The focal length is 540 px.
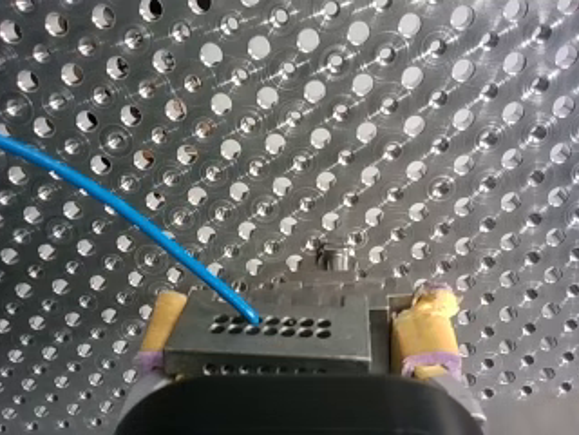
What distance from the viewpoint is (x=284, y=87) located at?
0.761 feet

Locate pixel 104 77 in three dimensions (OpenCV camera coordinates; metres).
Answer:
(-0.078, -0.059, 0.234)

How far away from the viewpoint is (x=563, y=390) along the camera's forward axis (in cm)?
29.1

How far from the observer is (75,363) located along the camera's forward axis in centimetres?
29.9

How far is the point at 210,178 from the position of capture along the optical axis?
250 mm

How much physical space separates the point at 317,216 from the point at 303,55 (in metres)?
0.073

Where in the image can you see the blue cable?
(89, 185)

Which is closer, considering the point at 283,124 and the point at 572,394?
the point at 283,124

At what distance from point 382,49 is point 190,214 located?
0.371 ft

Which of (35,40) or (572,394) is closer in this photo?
(35,40)

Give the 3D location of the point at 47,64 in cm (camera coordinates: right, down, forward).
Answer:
(-10.1, -6.4, 23.2)

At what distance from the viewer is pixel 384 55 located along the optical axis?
0.225 metres

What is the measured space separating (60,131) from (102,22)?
5.2cm

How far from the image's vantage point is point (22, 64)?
23.3 cm

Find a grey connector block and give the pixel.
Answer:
(270, 330)

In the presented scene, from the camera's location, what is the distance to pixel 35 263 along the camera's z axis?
0.898 ft

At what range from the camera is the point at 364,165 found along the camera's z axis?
0.244m

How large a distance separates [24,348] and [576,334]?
0.291 meters
